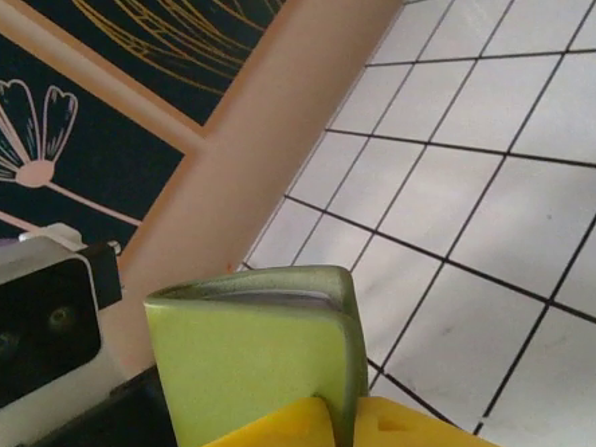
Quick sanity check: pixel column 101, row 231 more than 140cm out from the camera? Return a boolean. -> false
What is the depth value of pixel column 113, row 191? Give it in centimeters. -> approx. 67.5cm
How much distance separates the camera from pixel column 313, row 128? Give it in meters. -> approx. 0.723m
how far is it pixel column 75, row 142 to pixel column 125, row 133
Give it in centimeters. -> approx. 5.8cm
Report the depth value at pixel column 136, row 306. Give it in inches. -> approx. 27.9in
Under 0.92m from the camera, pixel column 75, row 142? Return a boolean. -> true
